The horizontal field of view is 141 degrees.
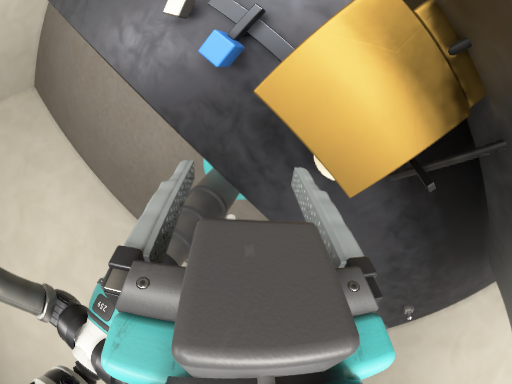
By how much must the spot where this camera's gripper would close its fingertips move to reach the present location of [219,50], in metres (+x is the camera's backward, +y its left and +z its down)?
(-0.107, 0.049, -0.210)

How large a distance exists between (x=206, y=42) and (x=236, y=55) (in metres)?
0.059

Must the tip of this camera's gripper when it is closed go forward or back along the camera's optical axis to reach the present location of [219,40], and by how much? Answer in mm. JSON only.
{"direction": "forward", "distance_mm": 98}

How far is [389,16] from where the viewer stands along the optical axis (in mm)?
108

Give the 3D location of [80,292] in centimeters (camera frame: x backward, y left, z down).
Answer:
(-133.7, 170.6, 97.7)

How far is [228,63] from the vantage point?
1.027 ft

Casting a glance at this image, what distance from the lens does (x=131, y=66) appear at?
0.374 meters

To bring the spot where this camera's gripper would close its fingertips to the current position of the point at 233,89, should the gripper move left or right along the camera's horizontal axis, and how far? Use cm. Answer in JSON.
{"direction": "left", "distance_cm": 3.2}

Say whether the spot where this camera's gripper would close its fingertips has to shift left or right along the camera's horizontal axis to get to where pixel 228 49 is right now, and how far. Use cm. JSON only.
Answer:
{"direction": "left", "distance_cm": 3.3}

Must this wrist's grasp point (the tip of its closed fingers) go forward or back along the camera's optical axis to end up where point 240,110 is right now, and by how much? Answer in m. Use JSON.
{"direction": "forward", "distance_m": 0.208}

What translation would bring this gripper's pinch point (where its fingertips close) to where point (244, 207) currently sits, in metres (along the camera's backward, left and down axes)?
(-1.402, 0.077, 0.133)

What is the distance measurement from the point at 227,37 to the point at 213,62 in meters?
0.049

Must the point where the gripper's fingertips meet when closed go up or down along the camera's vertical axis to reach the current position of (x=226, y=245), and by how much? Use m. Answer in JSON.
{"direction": "down", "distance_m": 0.027}

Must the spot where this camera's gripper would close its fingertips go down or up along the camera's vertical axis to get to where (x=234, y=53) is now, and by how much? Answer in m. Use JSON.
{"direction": "up", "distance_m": 0.215}

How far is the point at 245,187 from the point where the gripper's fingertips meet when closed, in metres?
0.306

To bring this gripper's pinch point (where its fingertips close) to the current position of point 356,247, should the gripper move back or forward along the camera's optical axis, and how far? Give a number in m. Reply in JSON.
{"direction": "back", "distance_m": 0.078}

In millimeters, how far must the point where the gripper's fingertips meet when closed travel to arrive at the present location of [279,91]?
88

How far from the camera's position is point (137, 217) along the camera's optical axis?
2.176m

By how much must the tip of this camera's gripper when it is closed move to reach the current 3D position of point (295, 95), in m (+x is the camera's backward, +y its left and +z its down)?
(-0.013, -0.047, -0.076)

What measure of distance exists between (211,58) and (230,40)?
0.043m
